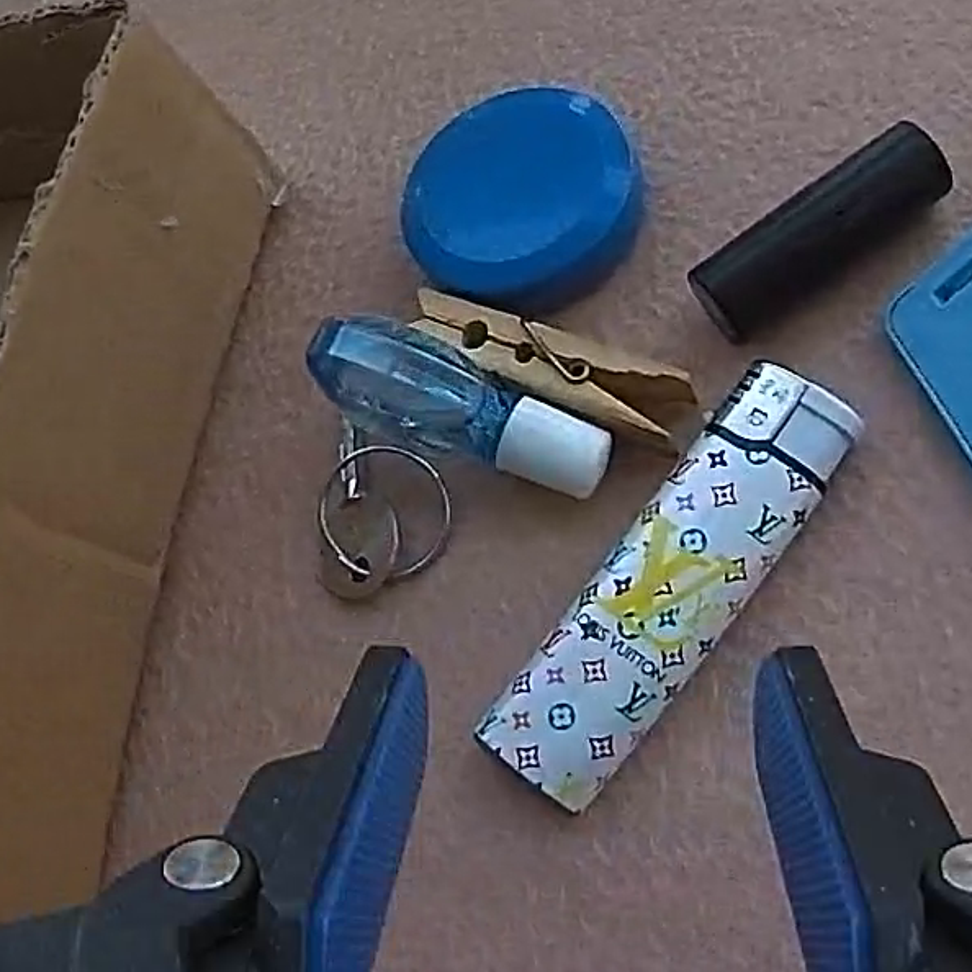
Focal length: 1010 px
The patterned lighter at [666, 588] has a width of 0.9 inches.
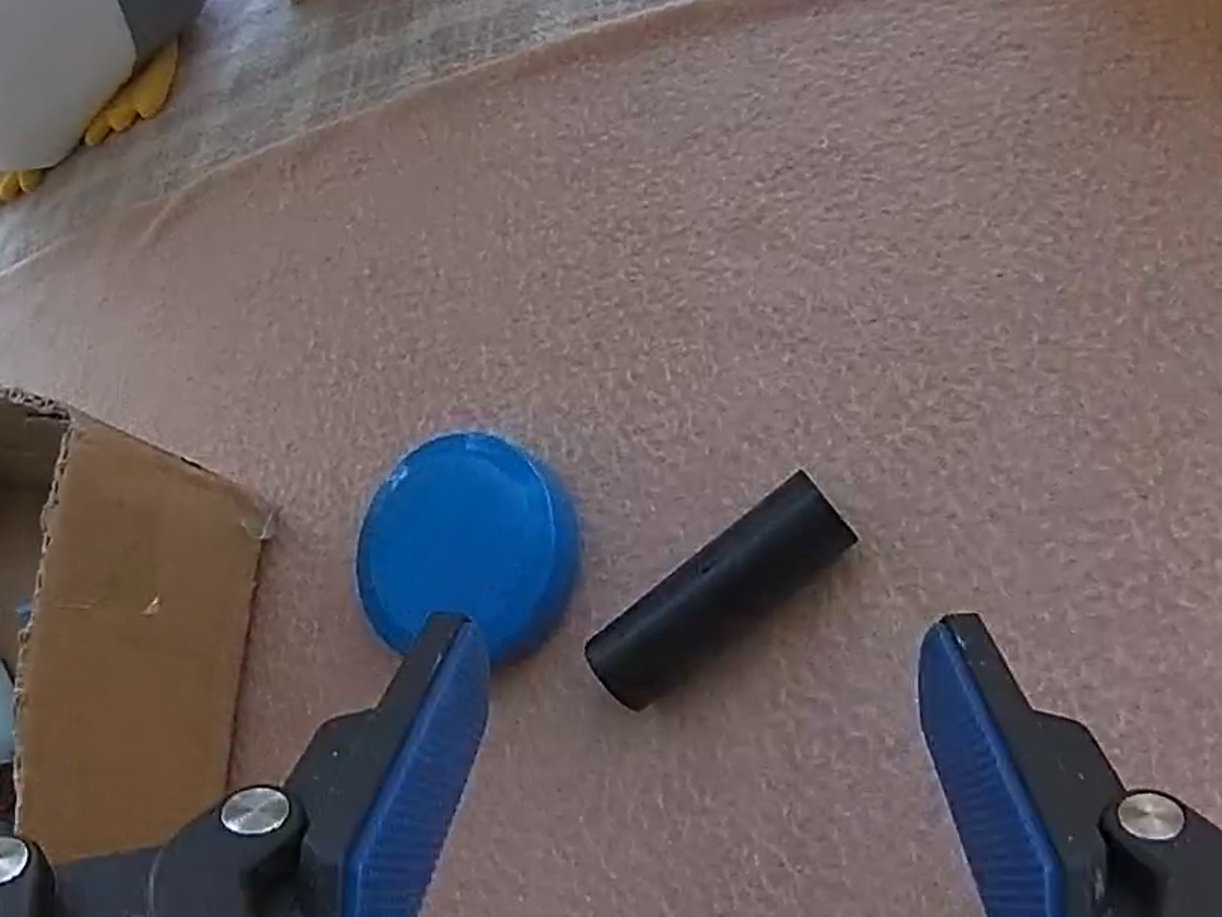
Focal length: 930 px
The black cylinder at [719, 591] has a width of 0.6 inches.
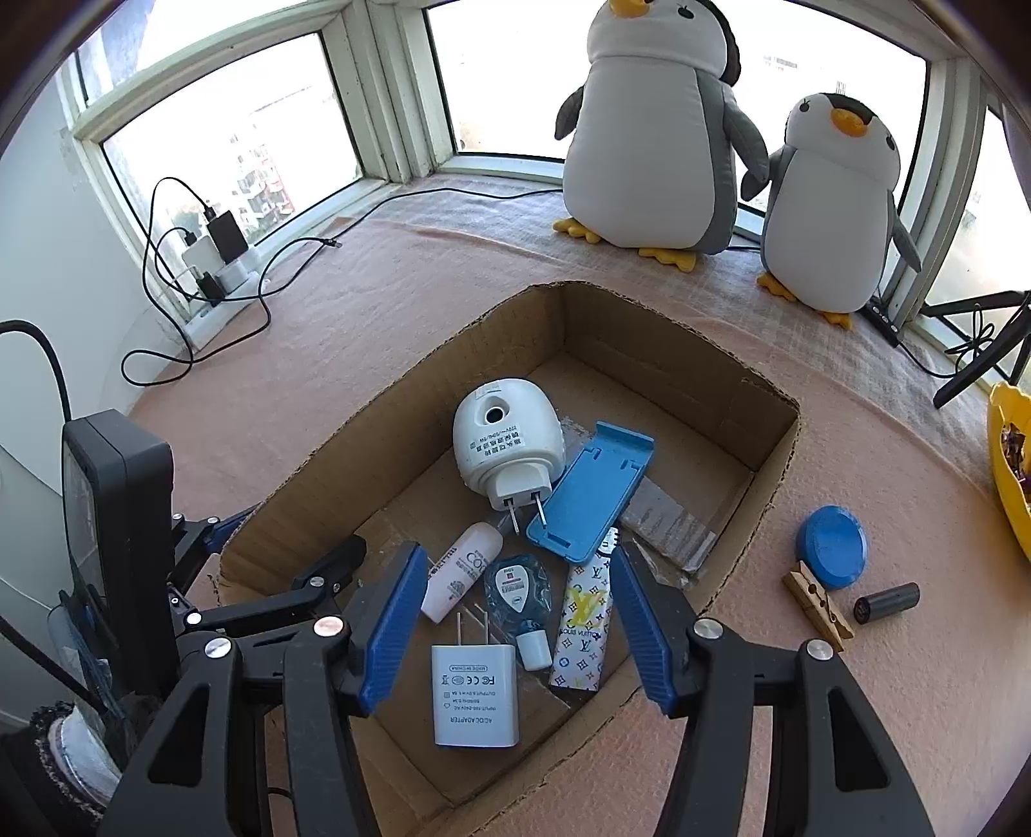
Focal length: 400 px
The pink tube at [461, 572] has a width of 0.8 inches.
